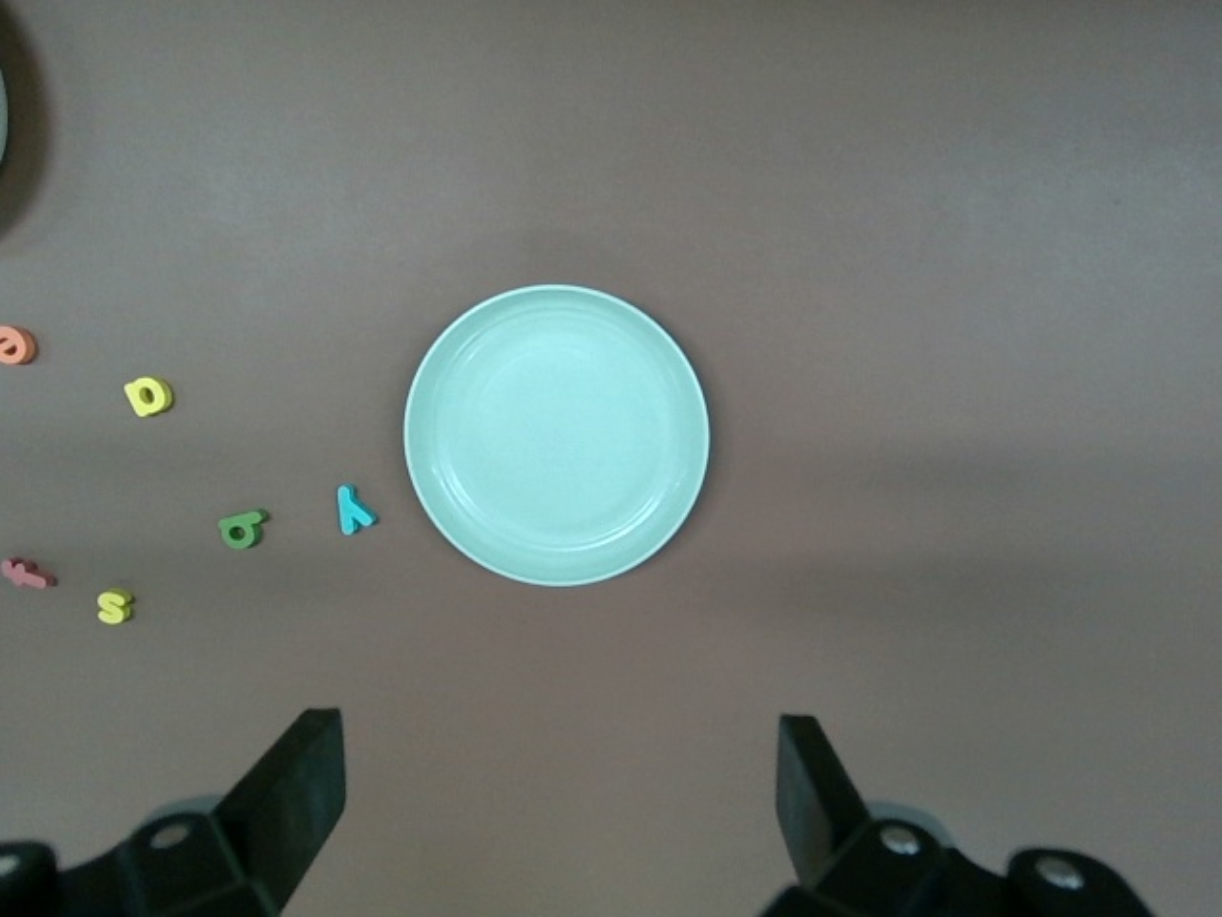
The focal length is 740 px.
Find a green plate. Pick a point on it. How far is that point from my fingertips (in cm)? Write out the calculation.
Where the fingertips would meet: pixel (567, 730), depth ≈ 16.4 cm
Green plate: pixel (558, 419), depth ≈ 49.8 cm
Ahead = object depth - fingertip depth = 49.8 - 16.4 = 33.4 cm
Right of the fingertips ≈ -2.8 cm
Down from the fingertips ≈ -8.8 cm
Total distance = √(ahead² + right² + down²) = √(33.4² + (-2.8)² + (-8.8)²) = 34.7 cm
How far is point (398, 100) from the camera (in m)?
0.463
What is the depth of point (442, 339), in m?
0.467
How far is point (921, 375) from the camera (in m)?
0.489
